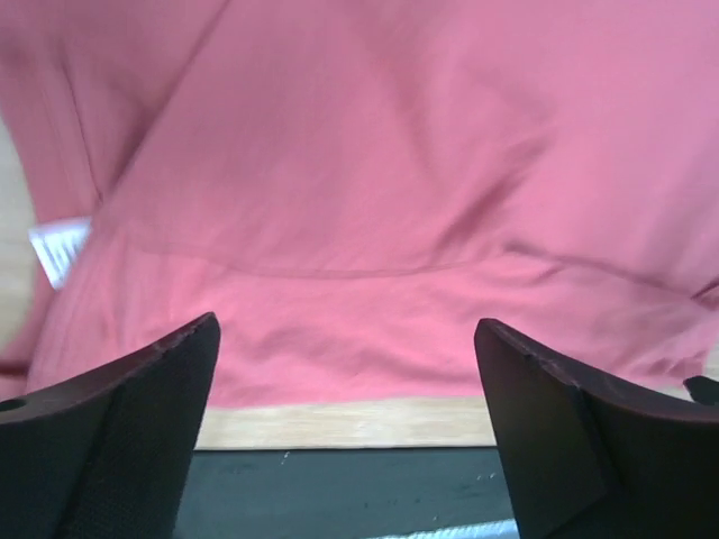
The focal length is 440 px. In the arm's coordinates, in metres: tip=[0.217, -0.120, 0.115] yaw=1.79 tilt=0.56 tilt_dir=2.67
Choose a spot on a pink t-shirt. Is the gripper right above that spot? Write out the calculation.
Pink t-shirt: at (355, 179)
Where the gripper would land: (276, 223)
Offset right in the image ≈ 0.046 m
Offset up in the image ≈ 0.021 m
Image right, in the arm's axes = (cos(yaw), sin(yaw)) = (cos(1.79), sin(1.79)) = (-0.217, 0.976)
Image up, in the arm's axes = (-sin(yaw), cos(yaw)) = (-0.976, -0.217)
Move = offset right × image right + offset up × image up = 0.046 × (-0.217, 0.976) + 0.021 × (-0.976, -0.217) = (-0.030, 0.040) m
Goal = tip + move = (0.217, -0.120) + (-0.030, 0.040) = (0.187, -0.080) m
Length of the move = √((-0.030)² + 0.040²) = 0.050 m
Lined up (within 0.02 m)? 0.050 ≥ 0.02, so no
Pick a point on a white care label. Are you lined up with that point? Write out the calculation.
White care label: at (58, 240)
Where the gripper would land: (276, 223)
Offset right in the image ≈ -0.102 m
Offset up in the image ≈ 0.005 m (measured in the arm's xy plane; from this camera angle, the point appears below the landing spot)
Image right, in the arm's axes = (cos(yaw), sin(yaw)) = (cos(1.79), sin(1.79)) = (-0.217, 0.976)
Image up, in the arm's axes = (-sin(yaw), cos(yaw)) = (-0.976, -0.217)
Move = offset right × image right + offset up × image up = -0.102 × (-0.217, 0.976) + 0.005 × (-0.976, -0.217) = (0.017, -0.101) m
Goal = tip + move = (0.217, -0.120) + (0.017, -0.101) = (0.234, -0.221) m
Length of the move = √(0.017² + (-0.101)²) = 0.102 m
Lined up (within 0.02 m)? 0.102 ≥ 0.02, so no
